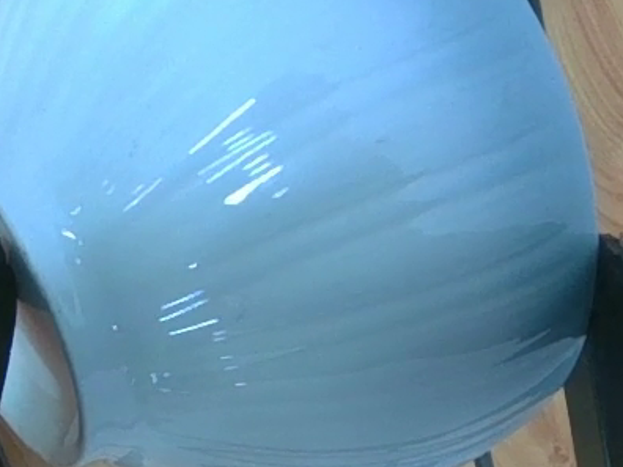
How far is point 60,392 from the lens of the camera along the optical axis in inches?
5.33

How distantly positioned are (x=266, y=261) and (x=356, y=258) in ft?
0.035

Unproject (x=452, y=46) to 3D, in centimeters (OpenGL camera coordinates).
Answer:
(1.7, 2.3, -12.5)

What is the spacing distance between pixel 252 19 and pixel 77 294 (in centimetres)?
3.9

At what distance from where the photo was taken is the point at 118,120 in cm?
12.0

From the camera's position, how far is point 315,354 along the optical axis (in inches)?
4.95

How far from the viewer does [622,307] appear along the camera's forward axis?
5.06 inches

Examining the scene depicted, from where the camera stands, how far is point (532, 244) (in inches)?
5.15

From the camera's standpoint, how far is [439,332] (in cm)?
12.8

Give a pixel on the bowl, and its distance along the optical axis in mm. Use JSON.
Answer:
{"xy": [291, 154], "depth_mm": 120}

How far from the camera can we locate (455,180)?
0.125 meters

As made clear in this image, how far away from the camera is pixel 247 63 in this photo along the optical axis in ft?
0.392

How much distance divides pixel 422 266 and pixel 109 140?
0.134 feet

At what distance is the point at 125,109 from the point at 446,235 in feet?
0.137

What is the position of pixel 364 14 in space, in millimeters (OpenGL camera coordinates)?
(6, 27, -122)
